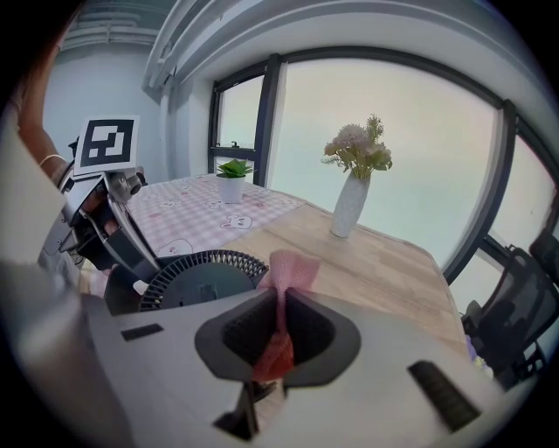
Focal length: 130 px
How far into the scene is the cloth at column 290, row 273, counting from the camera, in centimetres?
The cloth at column 290, row 273 sits about 10.9 centimetres away.
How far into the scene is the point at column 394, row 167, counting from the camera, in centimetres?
The point at column 394, row 167 sits about 62.2 centimetres away.
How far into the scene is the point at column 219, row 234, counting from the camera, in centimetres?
The point at column 219, row 234 sits about 30.6 centimetres away.
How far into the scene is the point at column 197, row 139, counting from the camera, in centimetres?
The point at column 197, row 139 sits about 129.8 centimetres away.
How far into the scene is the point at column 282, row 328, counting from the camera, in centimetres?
The point at column 282, row 328 sits about 9.9 centimetres away.
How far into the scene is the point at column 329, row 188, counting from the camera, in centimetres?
The point at column 329, row 188 sits about 93.2 centimetres away.
